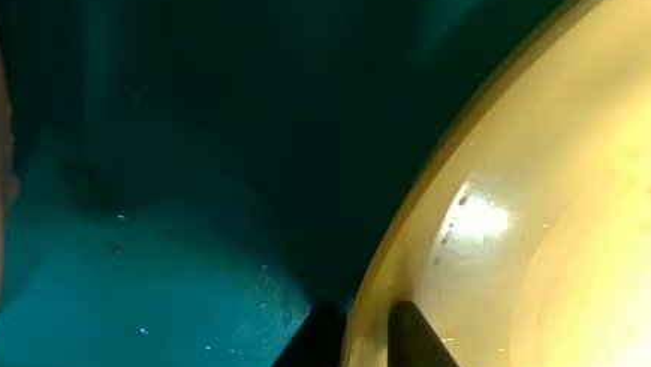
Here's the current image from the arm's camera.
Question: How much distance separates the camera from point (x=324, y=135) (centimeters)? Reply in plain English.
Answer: Point (x=324, y=135) lies at roughly 8.1 cm from the camera.

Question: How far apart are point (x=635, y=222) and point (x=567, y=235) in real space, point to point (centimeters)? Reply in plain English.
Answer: The distance of point (x=635, y=222) from point (x=567, y=235) is about 1.3 cm.

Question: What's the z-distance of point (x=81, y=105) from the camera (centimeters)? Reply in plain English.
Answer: The camera sees point (x=81, y=105) at a depth of 7.9 cm.

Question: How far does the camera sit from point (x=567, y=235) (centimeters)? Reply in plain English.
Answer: The depth of point (x=567, y=235) is 8.8 cm.

